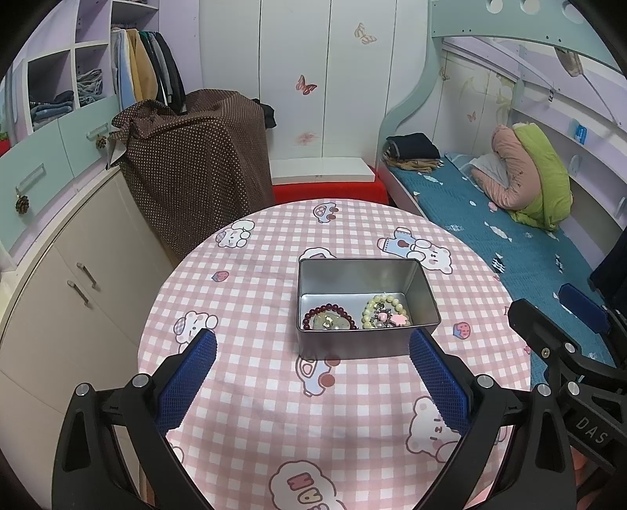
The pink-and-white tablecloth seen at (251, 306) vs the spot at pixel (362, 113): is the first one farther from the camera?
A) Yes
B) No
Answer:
B) No
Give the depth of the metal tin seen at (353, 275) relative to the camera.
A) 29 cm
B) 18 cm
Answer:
A) 29 cm
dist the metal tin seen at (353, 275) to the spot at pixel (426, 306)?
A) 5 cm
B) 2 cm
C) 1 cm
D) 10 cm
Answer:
D) 10 cm
